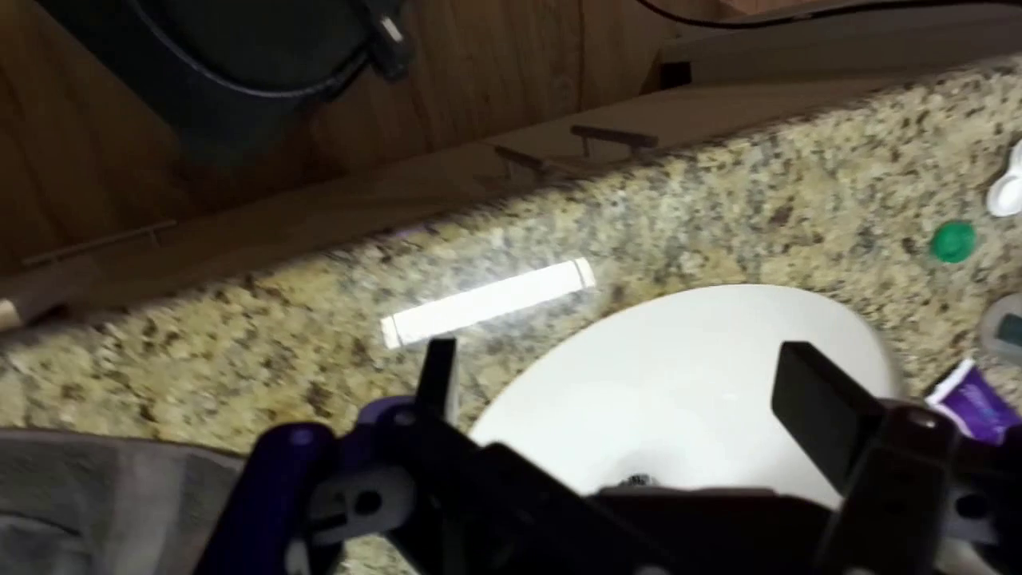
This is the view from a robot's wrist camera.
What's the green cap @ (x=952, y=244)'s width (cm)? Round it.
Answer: approx. 4 centimeters
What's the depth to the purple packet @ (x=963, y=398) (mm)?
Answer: approx. 518 millimeters
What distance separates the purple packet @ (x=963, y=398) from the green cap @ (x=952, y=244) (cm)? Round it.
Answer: approx. 15 centimeters
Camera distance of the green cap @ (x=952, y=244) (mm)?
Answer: approx. 476 millimeters
